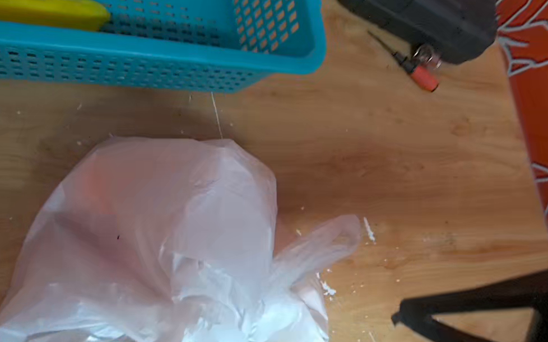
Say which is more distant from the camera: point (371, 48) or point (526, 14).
point (526, 14)
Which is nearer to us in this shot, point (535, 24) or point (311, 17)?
point (311, 17)
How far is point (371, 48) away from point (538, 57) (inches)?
roughly 15.7 inches
